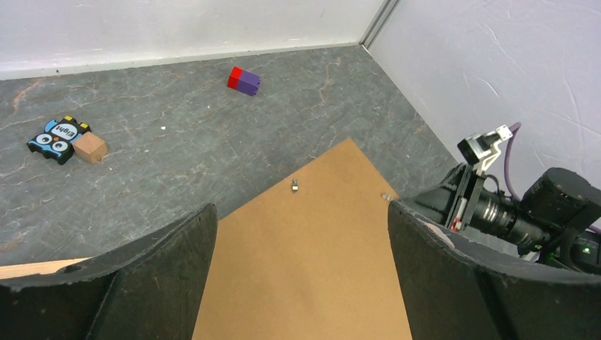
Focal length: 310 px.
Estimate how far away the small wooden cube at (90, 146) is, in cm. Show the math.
True span ≈ 3.7 cm
Edge pixels: (80, 157), (99, 138)
Span in the image = √((99 - 80)² + (157 - 138)²) = 27 px
Depth = focal length · true span / span in the image = 310 · 3.7 / 27 = 42.5 cm
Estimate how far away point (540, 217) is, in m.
0.379
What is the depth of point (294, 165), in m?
0.599
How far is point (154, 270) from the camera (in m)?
0.087
